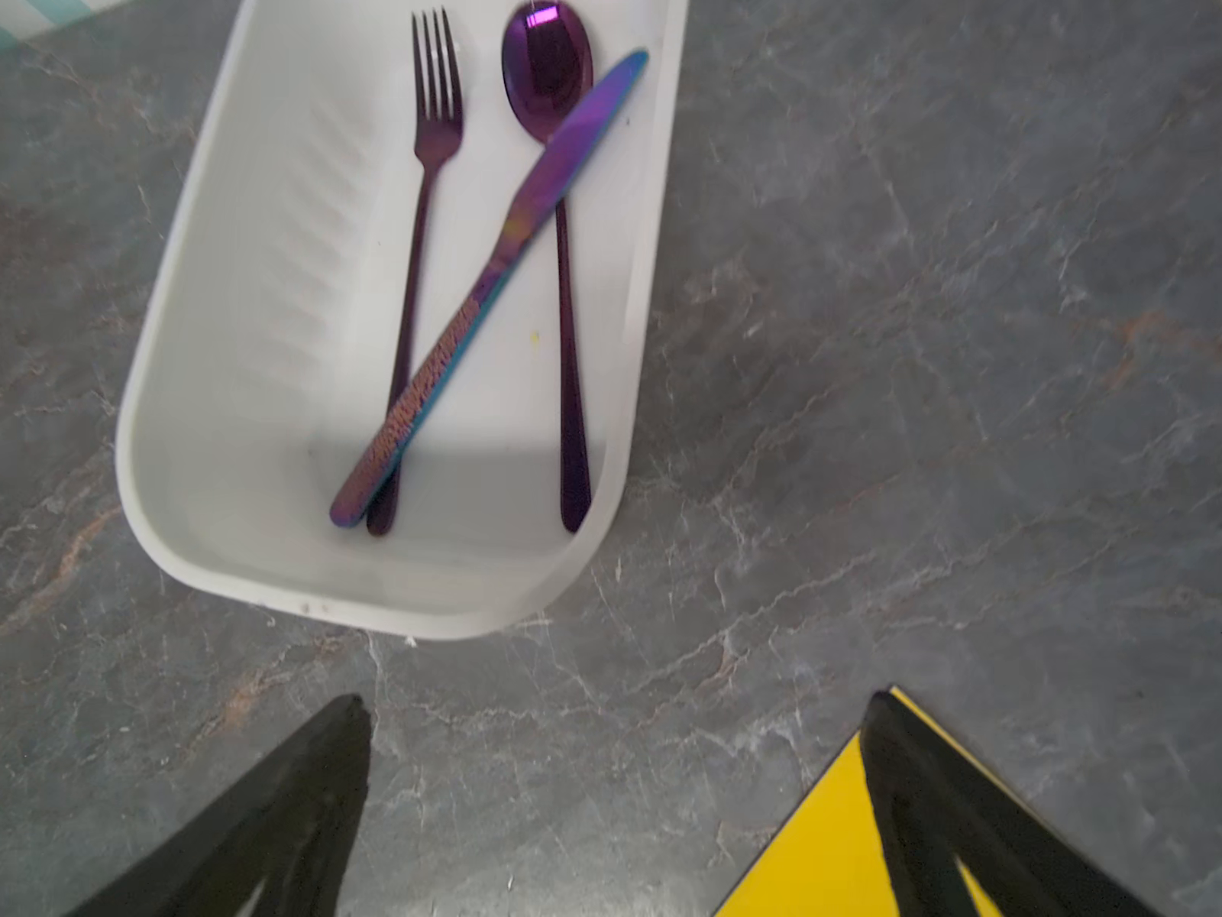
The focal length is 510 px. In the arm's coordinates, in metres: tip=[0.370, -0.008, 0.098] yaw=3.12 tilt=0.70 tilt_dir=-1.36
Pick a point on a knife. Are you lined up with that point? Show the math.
Knife: pixel (499, 270)
Spot straight below the gripper: (659, 647)
Gap right in the picture ~ -0.063 m
Gap up in the picture ~ 0.140 m
Picture right, in the arm's axes = (cos(yaw), sin(yaw)) = (cos(3.12), sin(3.12)) = (-1.000, 0.022)
Picture up, in the arm's axes = (-sin(yaw), cos(yaw)) = (-0.022, -1.000)
Move = gap right * picture right + gap up * picture up = -0.063 * (-1.000, 0.022) + 0.140 * (-0.022, -1.000) = (0.060, -0.141) m
Target = tip + move = (0.370, -0.008) + (0.060, -0.141) = (0.430, -0.149) m
Distance to move = sqrt(0.060**2 + (-0.141)**2) = 0.153 m
Lined up (within 0.02 m)? 0.153 >= 0.02, so no
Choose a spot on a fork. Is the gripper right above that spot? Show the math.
Fork: pixel (422, 238)
Spot straight below the gripper: (659, 647)
Gap right in the picture ~ -0.101 m
Gap up in the picture ~ 0.161 m
Picture right, in the arm's axes = (cos(yaw), sin(yaw)) = (cos(3.12), sin(3.12)) = (-1.000, 0.022)
Picture up, in the arm's axes = (-sin(yaw), cos(yaw)) = (-0.022, -1.000)
Move = gap right * picture right + gap up * picture up = -0.101 * (-1.000, 0.022) + 0.161 * (-0.022, -1.000) = (0.097, -0.163) m
Target = tip + move = (0.370, -0.008) + (0.097, -0.163) = (0.467, -0.171) m
Distance to move = sqrt(0.097**2 + (-0.163)**2) = 0.190 m
Lined up (within 0.02 m)? 0.190 >= 0.02, so no
